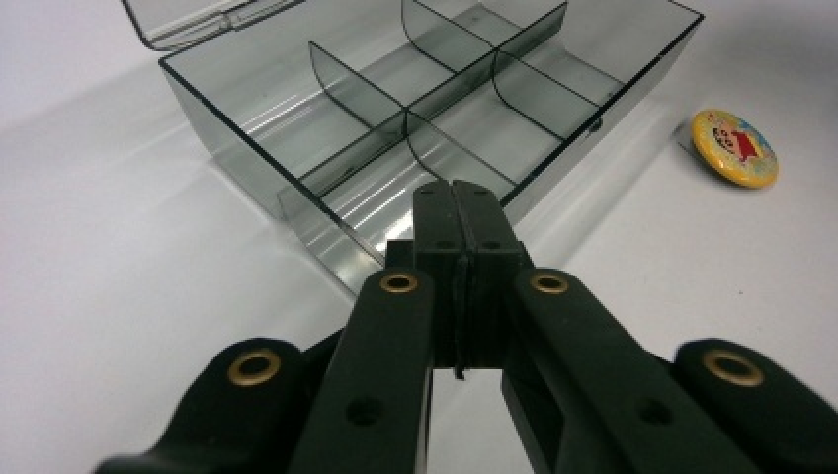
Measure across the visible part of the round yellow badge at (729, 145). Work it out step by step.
True span ≈ 4.4 cm
Endpoints: (694, 115), (772, 182)
Span in the image = sqrt((772 - 694)^2 + (182 - 115)^2) = 103 px
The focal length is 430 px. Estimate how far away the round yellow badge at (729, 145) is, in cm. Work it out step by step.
Depth = focal length * true span / span in the image = 430 * 4.4 / 103 = 18.4 cm
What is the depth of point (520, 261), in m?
0.08
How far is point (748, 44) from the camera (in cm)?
25.4
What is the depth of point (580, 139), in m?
0.14
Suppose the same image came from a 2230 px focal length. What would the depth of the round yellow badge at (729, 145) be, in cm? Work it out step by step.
Depth = focal length * true span / span in the image = 2230 * 4.4 / 103 = 95.3 cm
